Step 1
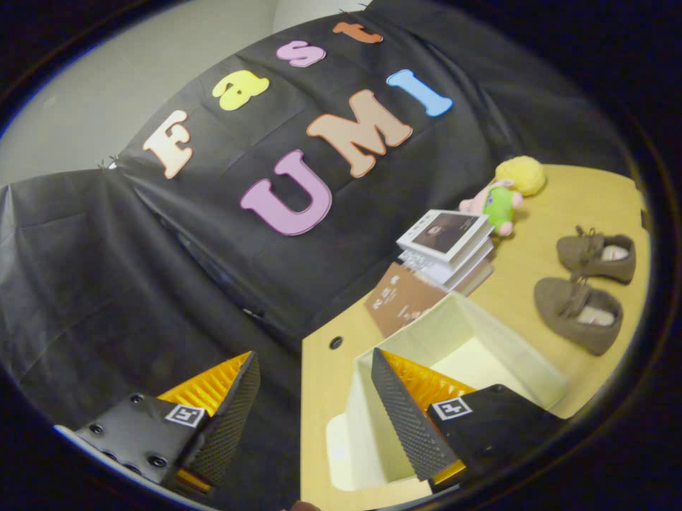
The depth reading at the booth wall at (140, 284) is 643 millimeters.
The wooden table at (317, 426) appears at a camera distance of 400 millimeters.
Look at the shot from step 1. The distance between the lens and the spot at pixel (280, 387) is 859 millimeters.
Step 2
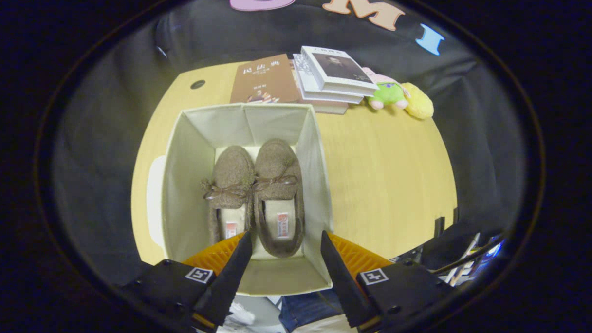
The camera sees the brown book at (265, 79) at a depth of 358 millimeters.
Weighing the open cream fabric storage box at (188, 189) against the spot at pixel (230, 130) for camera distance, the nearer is the open cream fabric storage box at (188, 189).
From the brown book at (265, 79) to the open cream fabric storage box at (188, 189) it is 351 millimeters.
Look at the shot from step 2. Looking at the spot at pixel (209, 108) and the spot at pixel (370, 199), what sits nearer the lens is the spot at pixel (209, 108).
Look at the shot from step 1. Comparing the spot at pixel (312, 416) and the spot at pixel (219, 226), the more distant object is the spot at pixel (219, 226).
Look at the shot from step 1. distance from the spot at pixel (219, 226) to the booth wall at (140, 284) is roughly 431 millimeters
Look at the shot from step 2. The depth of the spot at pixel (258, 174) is 279 millimeters.
